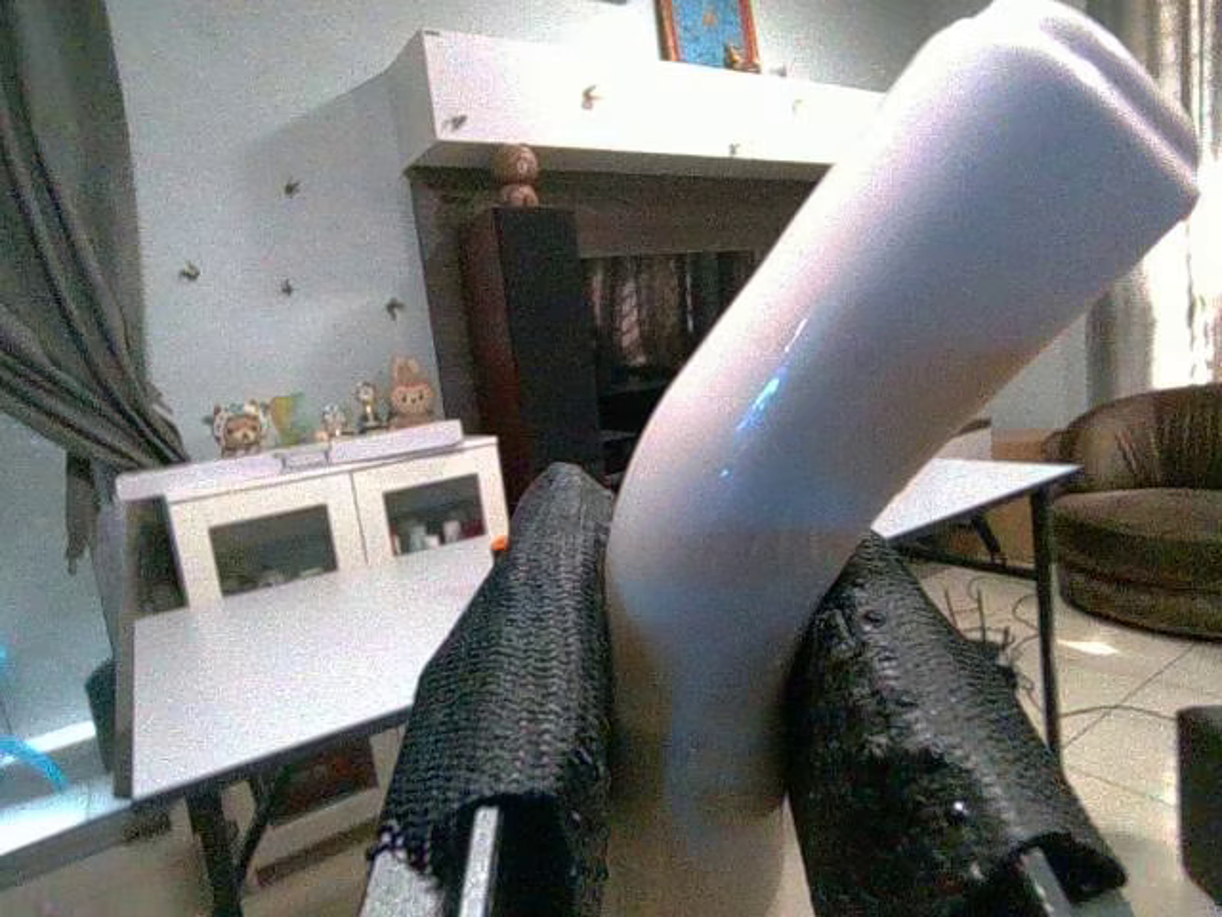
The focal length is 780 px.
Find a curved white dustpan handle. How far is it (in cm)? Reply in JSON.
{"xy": [982, 115], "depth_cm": 6.1}
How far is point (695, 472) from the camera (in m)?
0.07
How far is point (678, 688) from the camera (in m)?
0.07
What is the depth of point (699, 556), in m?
0.07
